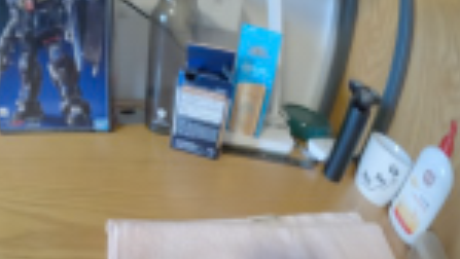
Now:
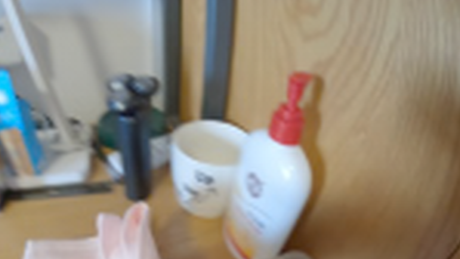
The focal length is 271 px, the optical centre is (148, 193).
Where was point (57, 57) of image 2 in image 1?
hidden
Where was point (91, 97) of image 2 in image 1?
hidden
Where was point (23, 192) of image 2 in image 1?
[233, 148]
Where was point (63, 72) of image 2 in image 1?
hidden
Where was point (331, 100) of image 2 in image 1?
[458, 139]
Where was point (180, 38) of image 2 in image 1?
[345, 66]
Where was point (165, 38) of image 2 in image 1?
[335, 62]
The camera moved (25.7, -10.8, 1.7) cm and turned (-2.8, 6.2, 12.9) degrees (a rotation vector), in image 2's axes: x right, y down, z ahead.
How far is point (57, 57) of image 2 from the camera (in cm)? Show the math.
Same point in image 1: hidden, so can't triangulate
Depth by eye ~ 43.8 cm
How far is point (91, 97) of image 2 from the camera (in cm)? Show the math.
Same point in image 1: hidden, so can't triangulate
Depth by eye ~ 51.6 cm
